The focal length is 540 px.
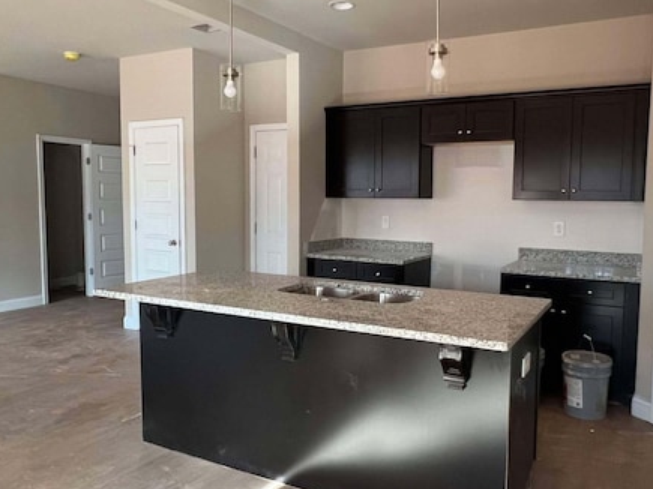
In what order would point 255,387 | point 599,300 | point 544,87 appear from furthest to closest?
point 544,87 → point 599,300 → point 255,387

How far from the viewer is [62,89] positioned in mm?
7023

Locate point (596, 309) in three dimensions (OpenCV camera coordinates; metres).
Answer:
(1.85, 0.45, 3.58)

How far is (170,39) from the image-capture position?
4752 millimetres

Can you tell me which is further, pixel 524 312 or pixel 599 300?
pixel 599 300

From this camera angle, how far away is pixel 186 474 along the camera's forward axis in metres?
2.84

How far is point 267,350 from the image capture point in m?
2.76

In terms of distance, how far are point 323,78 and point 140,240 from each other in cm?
244

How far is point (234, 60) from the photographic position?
5359 mm

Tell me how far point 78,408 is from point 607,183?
3958 mm

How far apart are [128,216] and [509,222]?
3754 mm

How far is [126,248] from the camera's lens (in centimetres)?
575

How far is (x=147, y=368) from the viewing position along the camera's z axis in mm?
3193

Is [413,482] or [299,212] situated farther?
[299,212]

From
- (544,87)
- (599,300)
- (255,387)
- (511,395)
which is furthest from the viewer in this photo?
(544,87)

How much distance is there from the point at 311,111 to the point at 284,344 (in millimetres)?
2736

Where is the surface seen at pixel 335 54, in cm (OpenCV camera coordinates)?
(9, -178, 509)

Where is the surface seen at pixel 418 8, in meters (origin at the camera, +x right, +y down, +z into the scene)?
(0.67, -1.72, 3.88)

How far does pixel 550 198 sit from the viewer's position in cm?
401

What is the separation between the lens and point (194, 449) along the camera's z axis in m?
3.04

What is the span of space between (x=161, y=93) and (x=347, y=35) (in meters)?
1.90

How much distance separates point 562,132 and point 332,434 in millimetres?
2785

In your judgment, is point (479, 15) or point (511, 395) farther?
point (479, 15)
